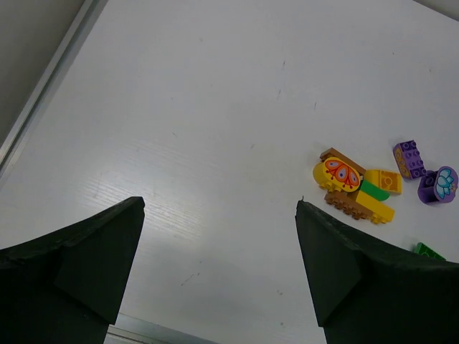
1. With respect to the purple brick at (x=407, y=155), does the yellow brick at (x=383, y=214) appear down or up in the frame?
Down
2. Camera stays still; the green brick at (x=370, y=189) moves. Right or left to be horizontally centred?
Left
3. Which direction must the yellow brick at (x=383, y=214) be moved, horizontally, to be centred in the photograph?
Left
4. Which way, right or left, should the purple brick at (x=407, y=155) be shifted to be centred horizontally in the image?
Left
